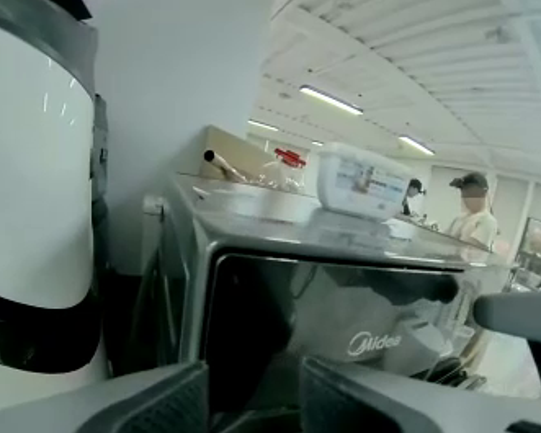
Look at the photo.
What's the depth of the spot at pixel 190,129 in this frame?
[1] 41.6 cm
[2] 140.6 cm
[3] 258.5 cm
[4] 76.5 cm
[2]
Report the point-to-point distance between the spot at pixel 190,129 and the spot at pixel 79,116.
[1] 123.4 cm
[2] 77.2 cm
[1]
what is distance of the spot at pixel 263,38 to the camera
[1] 330.7 cm
[2] 723.0 cm
[3] 151.3 cm
[4] 69.2 cm
[3]
Which is closer to where the photo was taken from, the spot at pixel 224,244 or the spot at pixel 322,79?
[1] the spot at pixel 224,244
[2] the spot at pixel 322,79
[1]
Give me the range from the camera to the spot at pixel 348,211.
[1] 38.1 cm
[2] 144.6 cm
[3] 281.7 cm
[4] 74.3 cm
[1]
how far the spot at pixel 322,79 from the spot at pixel 263,38
[1] 71.6 cm
[2] 229.4 cm
[3] 40.0 cm
[4] 128.2 cm
[2]
